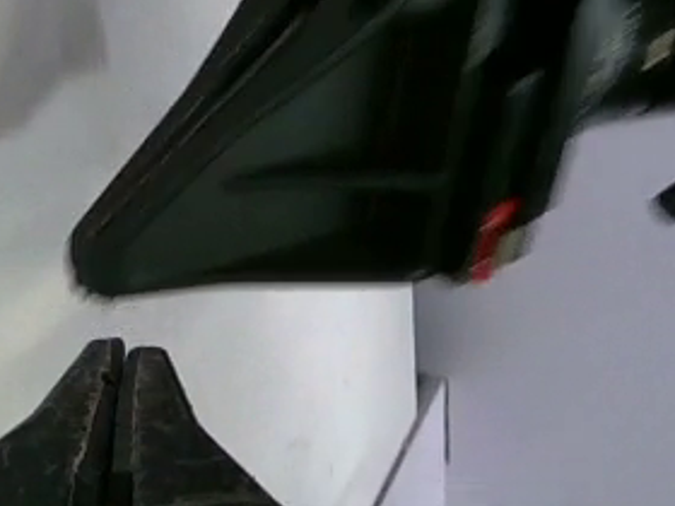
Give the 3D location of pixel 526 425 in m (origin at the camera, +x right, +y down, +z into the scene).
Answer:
(0.158, 0.147, 0.848)

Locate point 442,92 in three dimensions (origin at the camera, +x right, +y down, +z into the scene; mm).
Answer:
(21, -34, 206)

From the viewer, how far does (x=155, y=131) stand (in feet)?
0.635

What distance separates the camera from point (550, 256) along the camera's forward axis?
75.9 cm

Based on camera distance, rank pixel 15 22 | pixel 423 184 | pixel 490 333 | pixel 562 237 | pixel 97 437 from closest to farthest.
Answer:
1. pixel 97 437
2. pixel 423 184
3. pixel 15 22
4. pixel 562 237
5. pixel 490 333

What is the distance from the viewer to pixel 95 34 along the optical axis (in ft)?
1.038

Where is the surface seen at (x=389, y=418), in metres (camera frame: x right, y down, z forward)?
(0.036, 0.122, 0.718)

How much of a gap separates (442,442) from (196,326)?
1.682 ft

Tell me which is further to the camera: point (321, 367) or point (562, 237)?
point (562, 237)

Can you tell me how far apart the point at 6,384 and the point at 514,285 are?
1.809ft

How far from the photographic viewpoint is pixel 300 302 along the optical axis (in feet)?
1.707

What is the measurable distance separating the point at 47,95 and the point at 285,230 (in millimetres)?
127

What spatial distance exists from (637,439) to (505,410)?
0.341 feet

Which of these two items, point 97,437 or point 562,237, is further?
point 562,237

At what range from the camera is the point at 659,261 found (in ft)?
2.410

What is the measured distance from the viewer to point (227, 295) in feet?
1.427

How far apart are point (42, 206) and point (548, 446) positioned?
2.120ft

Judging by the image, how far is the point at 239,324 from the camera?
0.450 meters

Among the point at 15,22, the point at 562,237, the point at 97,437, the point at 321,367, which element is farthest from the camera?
the point at 562,237

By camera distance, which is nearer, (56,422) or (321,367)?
(56,422)

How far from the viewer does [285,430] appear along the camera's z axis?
520mm

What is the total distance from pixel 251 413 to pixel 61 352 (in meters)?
0.176

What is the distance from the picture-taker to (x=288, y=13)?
0.657 ft
